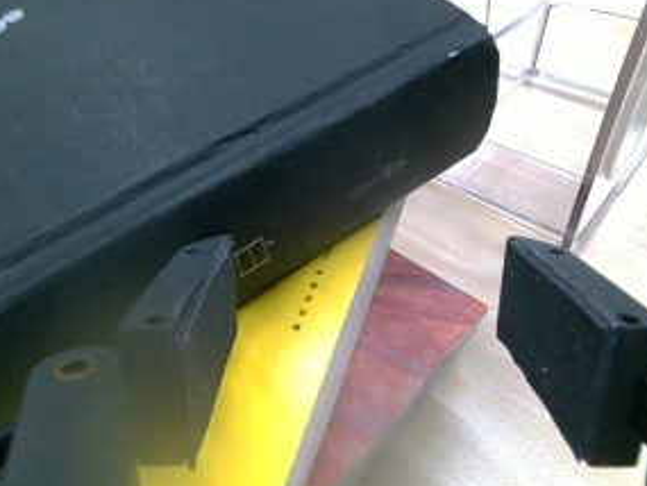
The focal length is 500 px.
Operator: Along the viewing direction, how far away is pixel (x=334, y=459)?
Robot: approx. 11.0 centimeters
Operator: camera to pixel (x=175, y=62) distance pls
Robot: approx. 10.6 centimeters
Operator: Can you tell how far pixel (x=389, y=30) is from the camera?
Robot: approx. 11.2 centimeters
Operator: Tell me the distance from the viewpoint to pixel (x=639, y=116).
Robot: approx. 17.0 centimeters
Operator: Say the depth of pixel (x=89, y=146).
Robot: approx. 9.2 centimeters
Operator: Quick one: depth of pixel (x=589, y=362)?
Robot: approx. 7.1 centimeters
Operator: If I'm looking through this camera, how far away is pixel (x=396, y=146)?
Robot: approx. 10.2 centimeters
